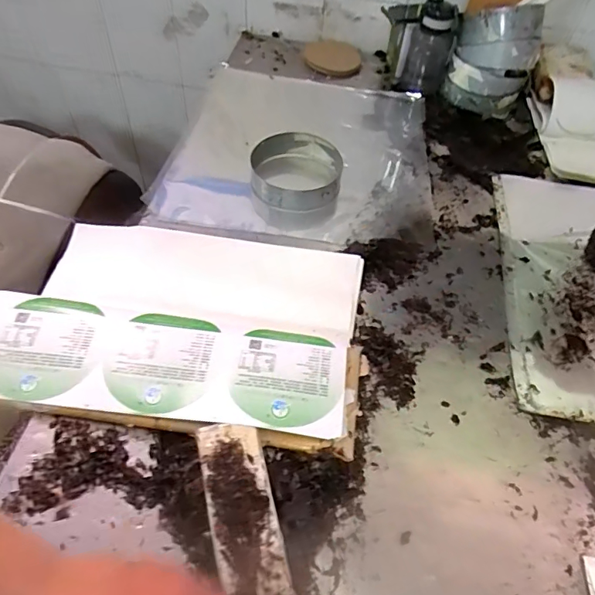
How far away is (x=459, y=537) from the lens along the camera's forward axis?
0.54 metres

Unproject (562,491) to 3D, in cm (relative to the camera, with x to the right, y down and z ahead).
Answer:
(33.6, 24.5, 57.8)

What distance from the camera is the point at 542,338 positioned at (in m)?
0.70

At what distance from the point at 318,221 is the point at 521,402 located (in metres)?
0.46

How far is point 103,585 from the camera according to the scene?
0.35 metres

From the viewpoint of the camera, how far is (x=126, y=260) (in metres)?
0.80

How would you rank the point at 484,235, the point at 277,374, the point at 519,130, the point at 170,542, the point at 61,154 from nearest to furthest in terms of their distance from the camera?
the point at 170,542 < the point at 277,374 < the point at 484,235 < the point at 519,130 < the point at 61,154

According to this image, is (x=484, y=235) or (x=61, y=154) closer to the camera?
(x=484, y=235)

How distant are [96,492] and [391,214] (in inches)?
25.05

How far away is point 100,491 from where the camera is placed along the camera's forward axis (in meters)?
0.55

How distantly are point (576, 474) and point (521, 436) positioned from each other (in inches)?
3.08

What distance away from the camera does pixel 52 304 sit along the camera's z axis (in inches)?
26.41

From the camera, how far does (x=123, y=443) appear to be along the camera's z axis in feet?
1.92

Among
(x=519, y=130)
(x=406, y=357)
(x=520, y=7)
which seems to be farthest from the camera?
(x=519, y=130)

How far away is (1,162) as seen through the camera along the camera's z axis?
113.8 centimetres

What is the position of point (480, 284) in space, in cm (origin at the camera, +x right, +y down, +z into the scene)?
(30.5, -2.1, 78.1)

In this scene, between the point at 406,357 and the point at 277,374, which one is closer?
the point at 277,374

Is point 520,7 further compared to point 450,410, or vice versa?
point 520,7

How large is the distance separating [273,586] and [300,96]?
3.647 ft

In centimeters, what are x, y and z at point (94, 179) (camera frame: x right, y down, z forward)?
(-51.4, -29.7, 122.1)

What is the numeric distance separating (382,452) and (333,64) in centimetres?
100.6

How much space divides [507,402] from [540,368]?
0.265ft

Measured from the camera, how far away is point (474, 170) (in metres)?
0.98
